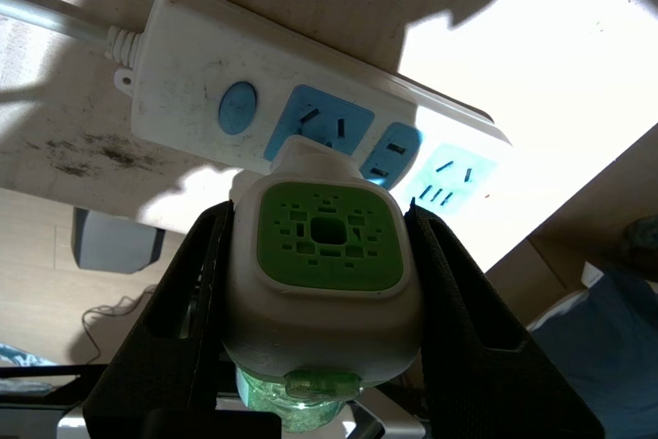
> How much distance separates the camera from the power strip? Answer in mm. No need to be exact. Format: JSON
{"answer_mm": 150}
> how wide would u say the round button is
Answer in mm. No need to be exact. Format: JSON
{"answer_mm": 13}
> If you measured straight from the power strip to the round button with a ruler, what would you get? Answer in mm. No need to be exact. Format: JSON
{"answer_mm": 21}
> What is the maximum extent of the round button? Answer in mm. No need to be exact. Format: JSON
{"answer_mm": 21}
